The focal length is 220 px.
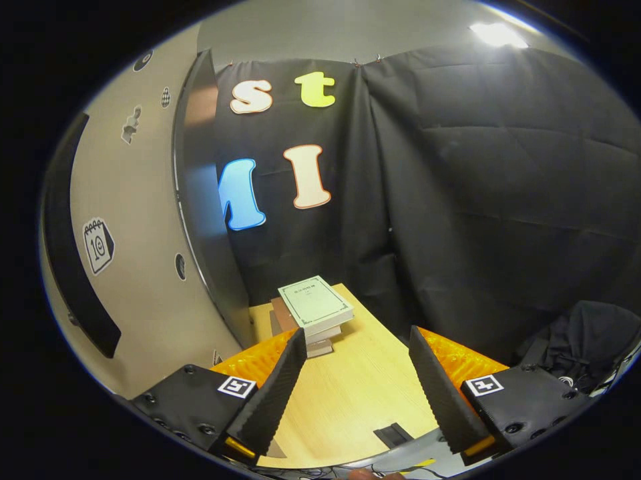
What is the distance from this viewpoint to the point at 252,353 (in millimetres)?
107

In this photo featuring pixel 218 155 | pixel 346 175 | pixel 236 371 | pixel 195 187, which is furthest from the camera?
pixel 346 175

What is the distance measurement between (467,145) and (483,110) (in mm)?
181

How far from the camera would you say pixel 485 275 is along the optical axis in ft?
1.98

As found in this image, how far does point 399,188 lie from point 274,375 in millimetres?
850

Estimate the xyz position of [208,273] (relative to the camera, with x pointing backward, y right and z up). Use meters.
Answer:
(-0.368, -0.220, -0.071)

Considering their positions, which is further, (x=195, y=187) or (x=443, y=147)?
(x=443, y=147)

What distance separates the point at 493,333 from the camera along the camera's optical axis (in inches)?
22.97

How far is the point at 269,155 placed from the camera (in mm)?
779

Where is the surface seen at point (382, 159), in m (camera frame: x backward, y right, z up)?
(-0.815, 0.250, 0.394)

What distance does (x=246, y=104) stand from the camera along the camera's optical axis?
0.69m

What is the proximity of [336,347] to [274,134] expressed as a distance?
0.91 meters

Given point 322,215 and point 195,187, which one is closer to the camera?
point 195,187

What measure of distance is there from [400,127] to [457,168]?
31.5 centimetres

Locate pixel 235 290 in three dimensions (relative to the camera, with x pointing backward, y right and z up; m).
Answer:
(-0.560, -0.248, -0.158)

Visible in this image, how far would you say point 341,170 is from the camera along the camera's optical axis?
2.884ft

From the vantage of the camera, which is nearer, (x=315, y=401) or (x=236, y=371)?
(x=236, y=371)

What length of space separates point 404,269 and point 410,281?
2.76 inches

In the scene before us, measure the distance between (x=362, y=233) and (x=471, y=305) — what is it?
594 millimetres

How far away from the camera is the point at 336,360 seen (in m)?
0.52

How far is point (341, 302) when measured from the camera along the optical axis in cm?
59.9

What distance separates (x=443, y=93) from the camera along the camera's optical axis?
0.53 m

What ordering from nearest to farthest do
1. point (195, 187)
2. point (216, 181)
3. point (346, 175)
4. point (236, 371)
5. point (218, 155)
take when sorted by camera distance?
point (236, 371) < point (195, 187) < point (216, 181) < point (218, 155) < point (346, 175)
